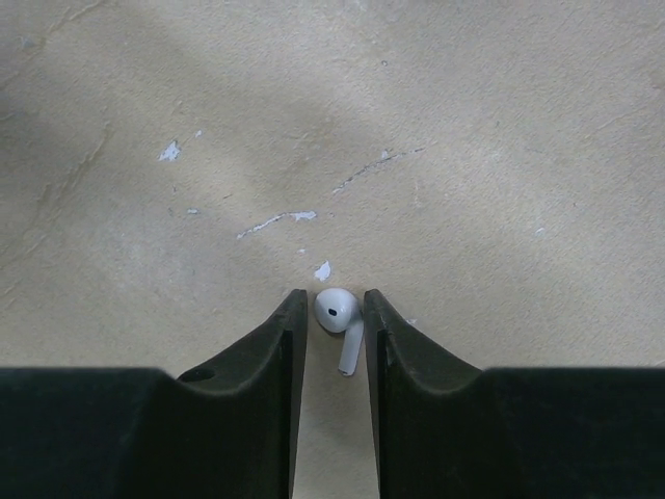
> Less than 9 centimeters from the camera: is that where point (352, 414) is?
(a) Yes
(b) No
b
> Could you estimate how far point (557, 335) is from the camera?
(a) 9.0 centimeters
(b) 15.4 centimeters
b
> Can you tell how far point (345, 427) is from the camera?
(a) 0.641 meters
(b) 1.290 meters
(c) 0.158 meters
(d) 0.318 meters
c
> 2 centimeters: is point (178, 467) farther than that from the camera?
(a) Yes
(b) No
a
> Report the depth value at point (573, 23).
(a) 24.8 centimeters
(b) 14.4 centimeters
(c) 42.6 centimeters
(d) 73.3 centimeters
b
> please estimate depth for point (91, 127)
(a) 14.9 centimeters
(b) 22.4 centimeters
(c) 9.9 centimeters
a
